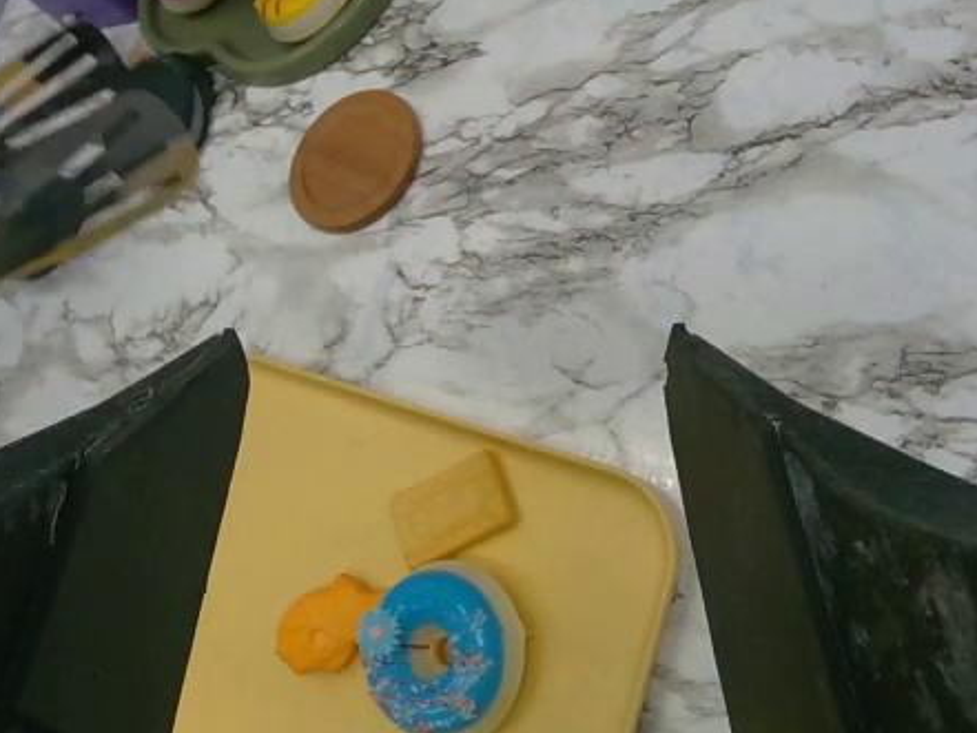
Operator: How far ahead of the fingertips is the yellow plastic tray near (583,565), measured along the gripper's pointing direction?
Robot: 1.9 inches
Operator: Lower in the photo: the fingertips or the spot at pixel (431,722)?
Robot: the spot at pixel (431,722)
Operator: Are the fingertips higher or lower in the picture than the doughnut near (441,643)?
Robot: higher
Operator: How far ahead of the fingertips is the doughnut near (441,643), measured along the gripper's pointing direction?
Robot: 0.8 inches
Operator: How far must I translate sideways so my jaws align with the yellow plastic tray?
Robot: 1.8 inches to the right
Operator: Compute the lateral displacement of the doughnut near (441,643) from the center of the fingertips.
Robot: 0.5 inches to the left
